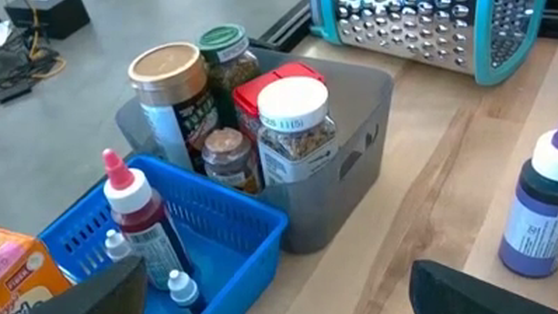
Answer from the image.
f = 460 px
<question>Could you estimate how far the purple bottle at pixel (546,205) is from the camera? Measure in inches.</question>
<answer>9.9in</answer>
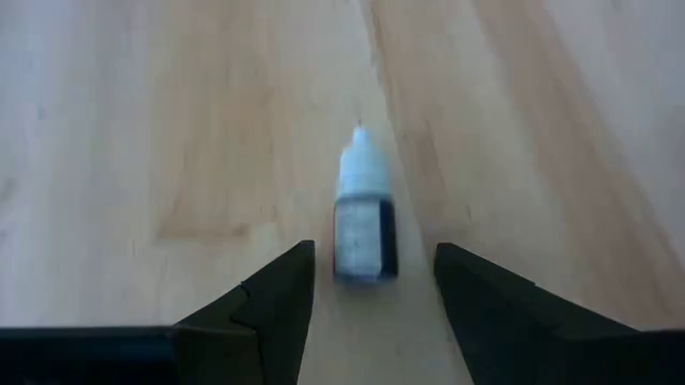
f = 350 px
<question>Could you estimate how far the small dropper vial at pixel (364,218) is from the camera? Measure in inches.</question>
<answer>4.0in</answer>
